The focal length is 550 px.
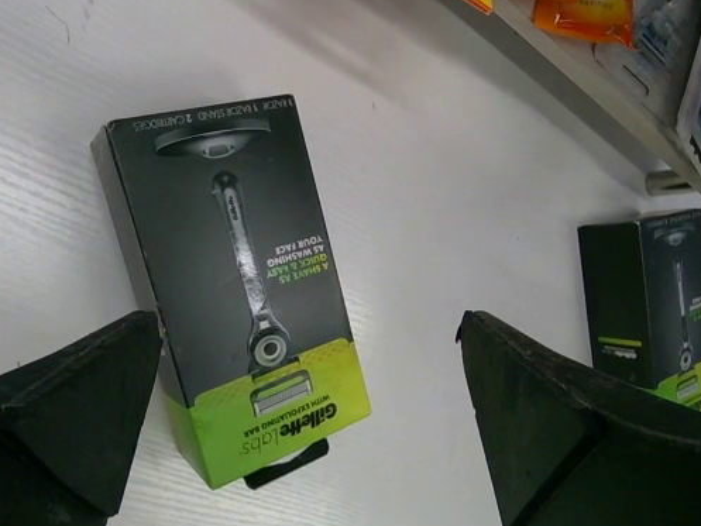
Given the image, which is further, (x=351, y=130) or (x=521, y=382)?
(x=351, y=130)

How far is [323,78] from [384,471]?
0.27 metres

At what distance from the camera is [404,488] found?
384 millimetres

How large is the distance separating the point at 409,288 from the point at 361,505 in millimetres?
149

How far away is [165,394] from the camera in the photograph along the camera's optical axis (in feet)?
0.93

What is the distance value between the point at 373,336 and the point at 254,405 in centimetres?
12.0

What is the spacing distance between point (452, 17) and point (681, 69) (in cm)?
18.5

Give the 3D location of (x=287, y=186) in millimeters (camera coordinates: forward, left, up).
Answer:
(281, 33, 39)

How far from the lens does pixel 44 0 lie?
0.27 m

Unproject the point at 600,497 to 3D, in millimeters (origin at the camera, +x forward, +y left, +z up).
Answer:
(77, -34, -32)

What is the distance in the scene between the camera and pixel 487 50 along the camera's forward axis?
0.43 meters

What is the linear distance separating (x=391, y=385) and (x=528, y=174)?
20.7 centimetres

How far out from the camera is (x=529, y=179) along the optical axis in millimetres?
451

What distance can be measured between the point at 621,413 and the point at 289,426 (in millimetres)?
223

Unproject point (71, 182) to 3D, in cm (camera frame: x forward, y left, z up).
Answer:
(27.7, 14.3, 4.1)

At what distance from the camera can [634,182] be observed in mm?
523

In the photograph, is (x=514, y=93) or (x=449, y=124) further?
(x=514, y=93)

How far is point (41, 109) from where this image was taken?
27.0 centimetres

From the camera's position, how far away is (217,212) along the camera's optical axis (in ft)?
0.86

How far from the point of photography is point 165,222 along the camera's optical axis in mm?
249

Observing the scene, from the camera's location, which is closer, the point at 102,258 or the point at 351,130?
the point at 102,258

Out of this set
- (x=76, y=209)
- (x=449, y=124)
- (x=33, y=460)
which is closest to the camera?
(x=33, y=460)

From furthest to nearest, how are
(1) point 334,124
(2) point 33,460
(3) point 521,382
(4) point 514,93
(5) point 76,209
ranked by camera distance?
(4) point 514,93, (1) point 334,124, (5) point 76,209, (3) point 521,382, (2) point 33,460
